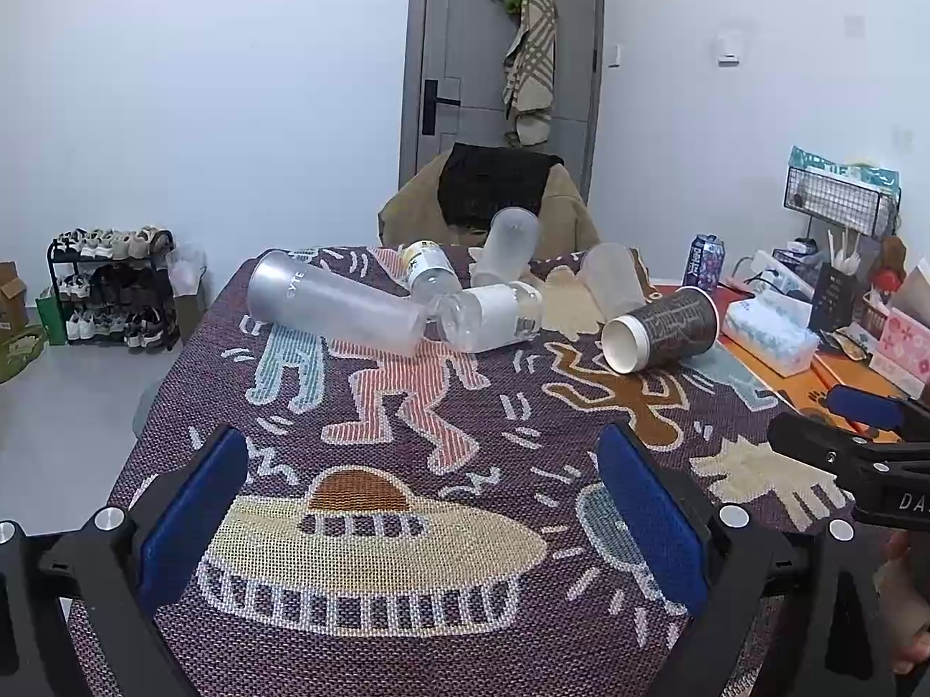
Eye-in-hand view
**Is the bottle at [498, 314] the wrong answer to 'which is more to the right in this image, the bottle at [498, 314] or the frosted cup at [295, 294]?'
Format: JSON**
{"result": "no"}

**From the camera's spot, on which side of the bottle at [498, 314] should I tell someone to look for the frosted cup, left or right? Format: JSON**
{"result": "left"}

